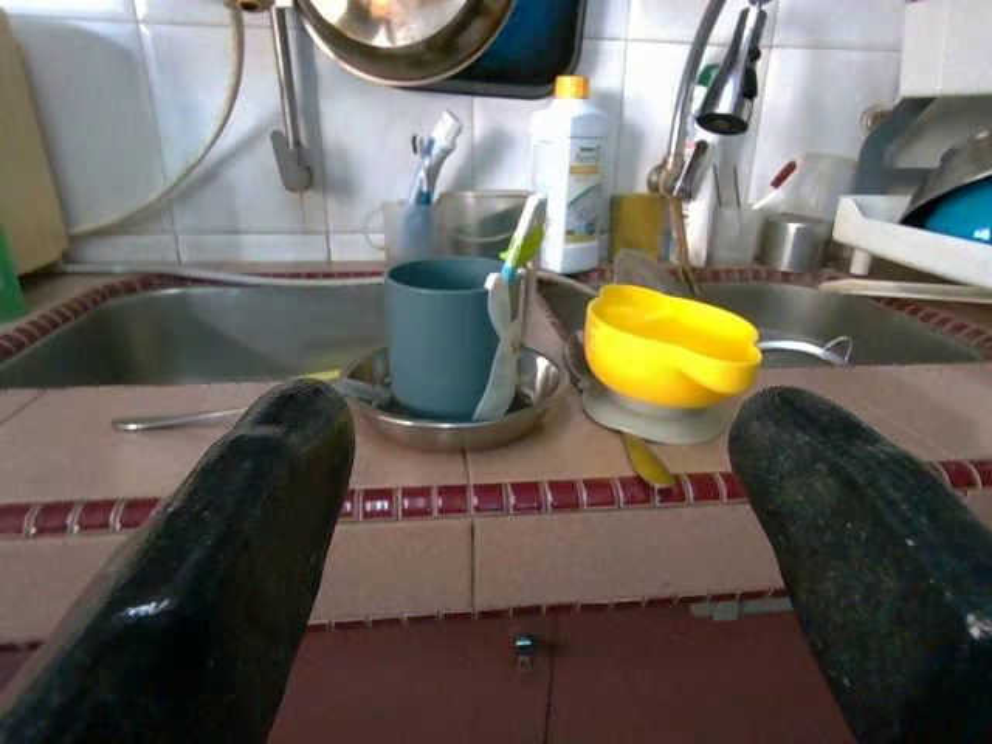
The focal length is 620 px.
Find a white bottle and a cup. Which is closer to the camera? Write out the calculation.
White bottle: pixel (569, 130), depth: about 70.1 cm
Cup: pixel (442, 340), depth: about 34.1 cm
Depths: 34.1 < 70.1
Closer to the camera: cup
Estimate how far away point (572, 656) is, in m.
0.450
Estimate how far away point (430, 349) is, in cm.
34.5
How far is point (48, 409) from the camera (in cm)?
40.7
